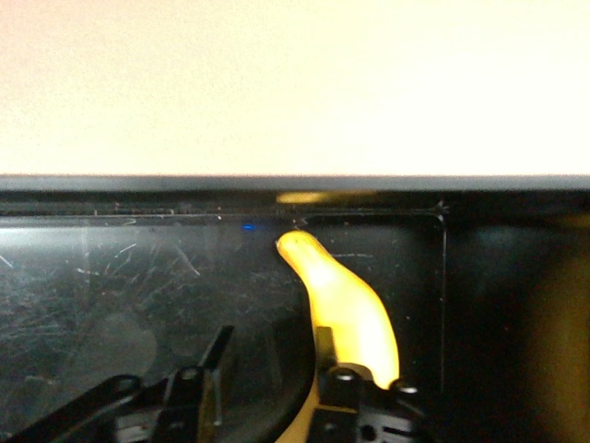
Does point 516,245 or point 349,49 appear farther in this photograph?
point 349,49

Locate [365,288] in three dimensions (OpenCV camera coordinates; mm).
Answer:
(31, 28, 161)

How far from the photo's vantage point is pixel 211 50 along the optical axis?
180 mm

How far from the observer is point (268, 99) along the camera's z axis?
0.605 feet

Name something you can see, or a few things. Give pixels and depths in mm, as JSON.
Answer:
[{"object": "yellow banana", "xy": [343, 299], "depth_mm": 157}, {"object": "box floor", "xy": [111, 295], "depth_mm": 177}]

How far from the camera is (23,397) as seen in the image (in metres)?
0.17

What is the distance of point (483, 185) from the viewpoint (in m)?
0.10

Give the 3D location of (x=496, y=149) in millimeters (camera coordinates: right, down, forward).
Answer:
(112, -42, 199)

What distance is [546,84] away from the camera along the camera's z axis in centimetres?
20.1

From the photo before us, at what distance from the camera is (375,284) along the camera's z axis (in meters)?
0.19

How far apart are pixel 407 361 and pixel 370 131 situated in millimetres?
127

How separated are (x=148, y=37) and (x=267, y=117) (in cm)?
7.0

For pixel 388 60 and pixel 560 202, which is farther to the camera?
pixel 388 60

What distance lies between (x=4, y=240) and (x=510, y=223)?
23.4 cm

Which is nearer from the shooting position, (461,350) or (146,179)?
(146,179)

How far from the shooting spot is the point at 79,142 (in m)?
0.17

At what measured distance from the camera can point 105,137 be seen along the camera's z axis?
176mm

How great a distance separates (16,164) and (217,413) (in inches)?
5.99
